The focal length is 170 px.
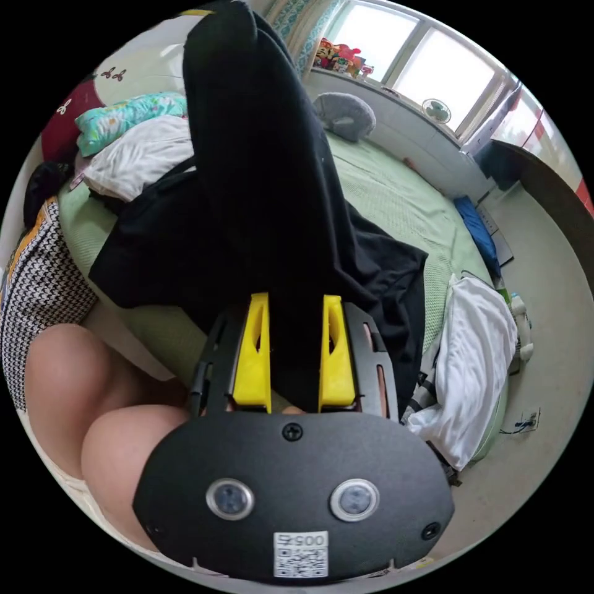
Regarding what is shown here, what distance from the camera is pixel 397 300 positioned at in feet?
0.757

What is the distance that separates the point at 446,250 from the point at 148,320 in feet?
2.247

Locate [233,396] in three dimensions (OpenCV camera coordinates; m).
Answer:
(-0.026, 0.038, 0.059)

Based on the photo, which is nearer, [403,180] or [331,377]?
[331,377]

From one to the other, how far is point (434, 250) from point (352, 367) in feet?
1.524

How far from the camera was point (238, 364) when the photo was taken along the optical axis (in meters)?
0.071

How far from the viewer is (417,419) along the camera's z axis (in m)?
0.153

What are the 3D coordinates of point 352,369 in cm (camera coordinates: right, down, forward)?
(2.4, 3.0, 7.1)

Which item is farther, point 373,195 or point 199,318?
point 373,195

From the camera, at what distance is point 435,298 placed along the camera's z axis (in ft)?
0.909

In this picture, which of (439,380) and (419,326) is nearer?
(439,380)

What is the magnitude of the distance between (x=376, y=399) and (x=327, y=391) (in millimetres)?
20

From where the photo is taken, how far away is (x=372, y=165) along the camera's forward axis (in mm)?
550

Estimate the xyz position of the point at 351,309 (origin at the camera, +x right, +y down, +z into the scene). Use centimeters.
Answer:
(3.1, 0.5, 10.0)

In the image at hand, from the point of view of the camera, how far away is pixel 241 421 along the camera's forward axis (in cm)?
4.6

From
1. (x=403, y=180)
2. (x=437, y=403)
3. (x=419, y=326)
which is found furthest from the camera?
(x=403, y=180)

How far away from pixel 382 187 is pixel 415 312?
413 millimetres

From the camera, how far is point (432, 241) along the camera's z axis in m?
0.376

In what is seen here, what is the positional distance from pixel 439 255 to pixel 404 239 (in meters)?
0.137

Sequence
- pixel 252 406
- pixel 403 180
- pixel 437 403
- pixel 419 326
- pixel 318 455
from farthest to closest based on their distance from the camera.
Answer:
pixel 403 180 > pixel 419 326 > pixel 437 403 > pixel 252 406 > pixel 318 455

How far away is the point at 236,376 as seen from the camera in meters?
0.066

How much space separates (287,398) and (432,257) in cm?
43.0

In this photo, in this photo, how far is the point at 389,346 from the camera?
0.677 feet
